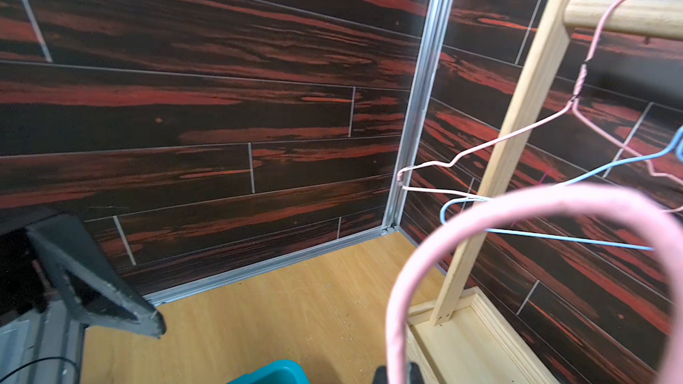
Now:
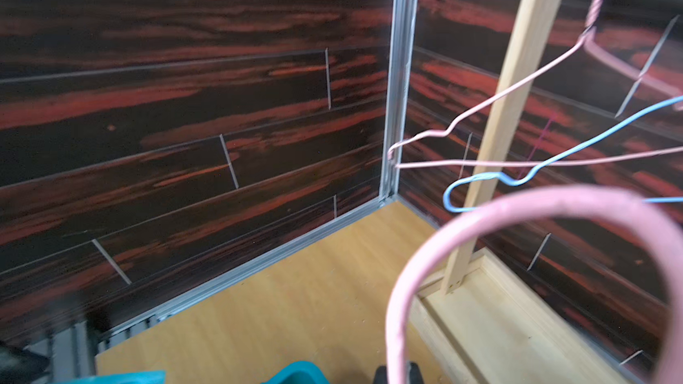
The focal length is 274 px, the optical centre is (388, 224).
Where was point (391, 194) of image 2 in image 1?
[394, 225]
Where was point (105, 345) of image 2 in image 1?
[97, 319]
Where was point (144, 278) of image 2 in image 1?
[149, 262]
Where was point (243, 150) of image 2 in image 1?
[266, 159]
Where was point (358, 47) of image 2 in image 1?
[382, 89]
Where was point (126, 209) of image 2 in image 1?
[151, 193]
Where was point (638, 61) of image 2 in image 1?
[621, 132]
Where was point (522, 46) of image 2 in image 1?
[521, 106]
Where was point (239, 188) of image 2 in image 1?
[255, 194]
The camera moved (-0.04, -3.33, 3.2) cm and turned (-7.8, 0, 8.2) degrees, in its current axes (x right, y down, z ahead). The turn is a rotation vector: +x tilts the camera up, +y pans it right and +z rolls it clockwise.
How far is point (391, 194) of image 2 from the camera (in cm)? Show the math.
Same point in image 1: (394, 225)
Lens distortion: small
With the camera's turn undone = (394, 225) rotated by (7.8, 0, -8.2) degrees = (391, 187)
Parallax in y = 187 − 194 = -7 px, too small to triangulate
Estimated depth ≈ 89.5 cm
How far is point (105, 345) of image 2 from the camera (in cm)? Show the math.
Same point in image 1: (97, 319)
Lens distortion: small, but non-square pixels can throw off triangulation
Estimated depth ≈ 50.1 cm
